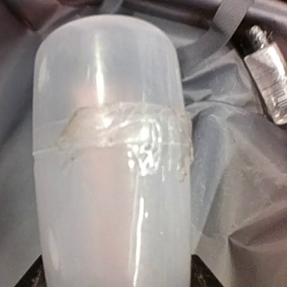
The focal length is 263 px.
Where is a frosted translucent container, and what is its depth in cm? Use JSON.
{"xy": [109, 147], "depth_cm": 6.4}
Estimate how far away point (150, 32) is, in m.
0.07
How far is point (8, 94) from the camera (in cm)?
25.8
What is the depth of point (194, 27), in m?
0.24
